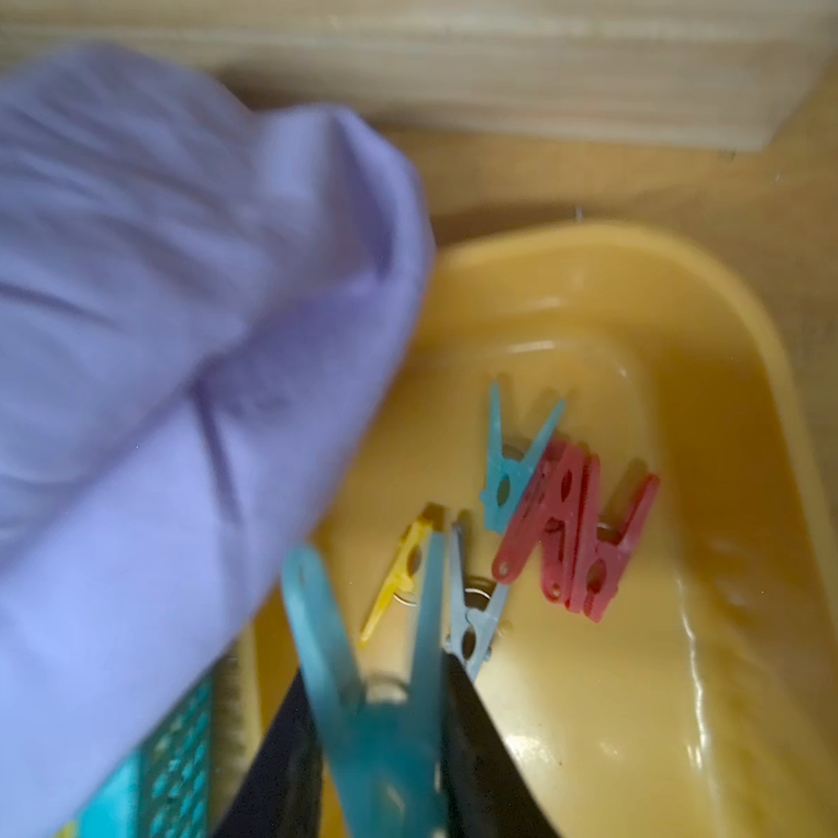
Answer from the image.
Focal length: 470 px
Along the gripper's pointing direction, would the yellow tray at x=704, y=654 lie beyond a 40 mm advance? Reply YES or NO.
YES

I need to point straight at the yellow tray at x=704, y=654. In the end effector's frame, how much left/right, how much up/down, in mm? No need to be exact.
Right 117 mm, down 56 mm

